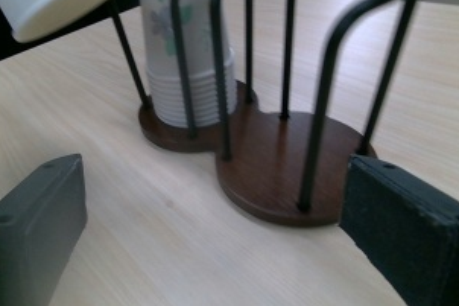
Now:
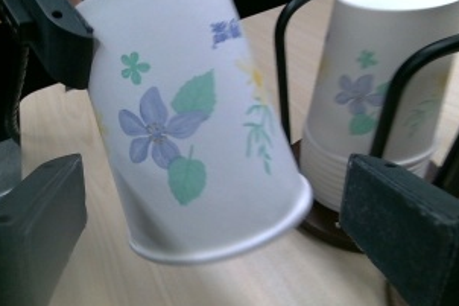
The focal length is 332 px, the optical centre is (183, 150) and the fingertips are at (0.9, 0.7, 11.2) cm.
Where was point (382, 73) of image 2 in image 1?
[169, 3]
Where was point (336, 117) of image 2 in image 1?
[157, 46]
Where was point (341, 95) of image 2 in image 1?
[155, 27]
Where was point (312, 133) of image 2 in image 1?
[149, 67]
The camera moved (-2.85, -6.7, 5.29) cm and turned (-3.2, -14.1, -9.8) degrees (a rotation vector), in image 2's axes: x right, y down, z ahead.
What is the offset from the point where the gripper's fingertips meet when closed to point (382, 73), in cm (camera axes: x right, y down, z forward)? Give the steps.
Match in image 1: (169, 3)
Lens distortion: small
With the camera's turn undone = (169, 3) rotated by (3.2, 14.1, 9.8) degrees = (281, -18)
Shift in x = 281 − 382 = -101 px
Pixels from centre = 281 − 183 = 98 px
Depth = (focal length × move right − pixels from centre × move ahead) / shift = (332 × (-2.85) − 98 × 5.29) / (-101) = (-946.2 − 518.42) / (-101) = -1464.62 / (-101) = 14.5 cm
Right of the camera = (x − centre x) × depth / focal length = (382 − 183) × 14.5 / 332 = 8.7 cm
Down from the camera = (y − centre y) × depth / focal length = (73 − 150) × 14.5 / 332 = -3.4 cm
From the fingertips = (right, down, depth) − fingertips = (8.7, -3.4, 14.5) − (0.9, 0.7, 11.2) = (7.8, -4.1, 3.3) cm
Between the fingers? no
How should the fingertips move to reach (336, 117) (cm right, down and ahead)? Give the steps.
Match in image 1: (157, 46)
Lens distortion: small
With the camera's turn undone = (157, 46) rotated by (3.2, 14.1, 9.8) degrees = (260, 27)
Shift in y = 27 − 117 = -90 px
Pixels from centre = 27 − 150 = -123 px
Depth = (focal length × move down − pixels from centre × move ahead) / shift = (332 × (-6.7) − (-123) × 5.29) / (-90) = (-2224.4 − (-650.67)) / (-90) = -1573.73 / (-90) = 17.5 cm
Right of the camera = (x − centre x) × depth / focal length = (336 − 183) × 17.5 / 332 = 8.1 cm
Down from the camera = (y − centre y) × depth / focal length = (117 − 150) × 17.5 / 332 = -1.7 cm
From the fingertips = (right, down, depth) − fingertips = (8.1, -1.7, 17.5) − (0.9, 0.7, 11.2) = (7.2, -2.4, 6.3) cm
Between the fingers? no
